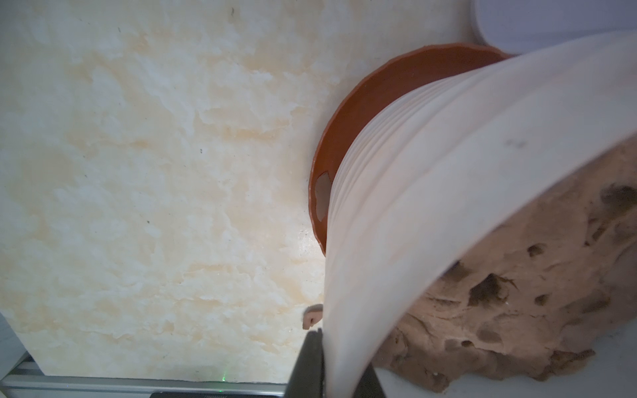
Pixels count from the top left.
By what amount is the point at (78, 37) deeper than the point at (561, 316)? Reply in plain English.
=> Roughly 2.0 inches farther from the camera.
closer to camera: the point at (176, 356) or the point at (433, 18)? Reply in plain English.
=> Should be the point at (433, 18).
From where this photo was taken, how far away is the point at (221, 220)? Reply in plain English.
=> Close to 8.8 inches.
